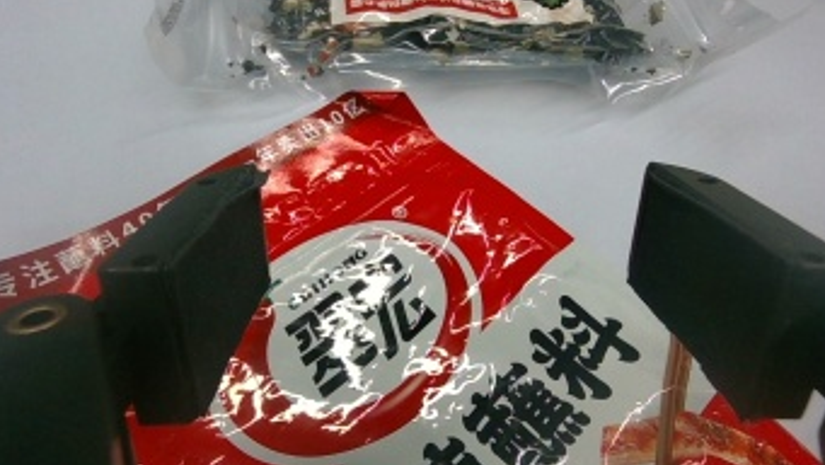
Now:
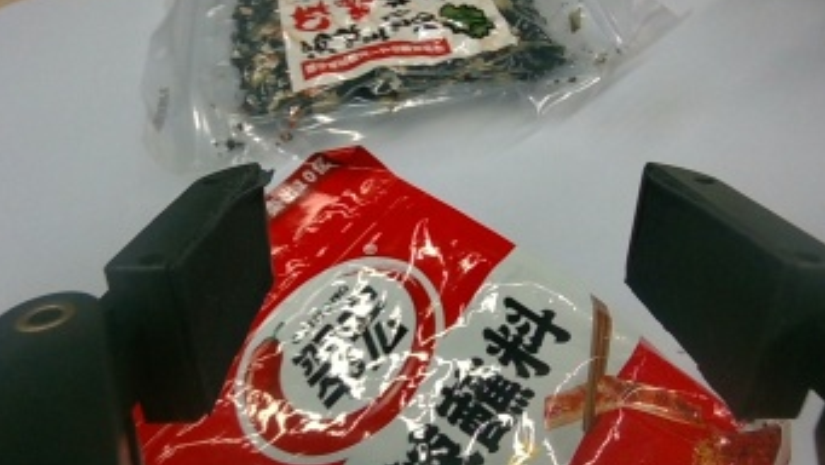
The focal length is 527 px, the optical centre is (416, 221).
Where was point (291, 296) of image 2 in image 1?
[295, 250]
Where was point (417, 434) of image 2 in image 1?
[436, 449]
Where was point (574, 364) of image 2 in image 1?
[646, 392]
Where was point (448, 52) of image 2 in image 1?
[515, 16]
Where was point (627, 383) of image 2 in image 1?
[715, 426]
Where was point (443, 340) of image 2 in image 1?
[480, 335]
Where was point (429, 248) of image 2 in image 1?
[471, 224]
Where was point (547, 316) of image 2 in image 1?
[612, 326]
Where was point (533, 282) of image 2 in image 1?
[595, 283]
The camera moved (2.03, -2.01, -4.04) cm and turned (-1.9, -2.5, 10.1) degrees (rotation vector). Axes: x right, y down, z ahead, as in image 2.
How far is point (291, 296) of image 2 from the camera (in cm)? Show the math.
In image 1: (295, 250)
Lens distortion: small
With the camera's turn undone = (295, 250) rotated by (1.9, 2.5, -10.1) degrees = (324, 251)
Disparity in y = 251 - 296 = -45 px
Pixels from centre = 251 - 221 = 30 px
Depth = (focal length * move down - pixels from centre * move ahead) / disparity = (527 * (-2.01) - 30 * (-4.04)) / (-45) = (-1059.27 - (-121.2)) / (-45) = -938.07 / (-45) = 20.8 cm
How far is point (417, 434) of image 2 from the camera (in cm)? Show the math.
In image 1: (436, 449)
Lens distortion: small
With the camera's turn undone = (436, 449) rotated by (1.9, 2.5, -10.1) degrees = (496, 421)
Disparity in x = 496 - 417 = 79 px
Pixels from centre = 496 - 416 = 80 px
Depth = (focal length * move right - pixels from centre * move ahead) / disparity = (527 * 2.03 - 80 * (-4.04)) / 79 = (1069.81 - (-323.2)) / 79 = 1393.01 / 79 = 17.6 cm
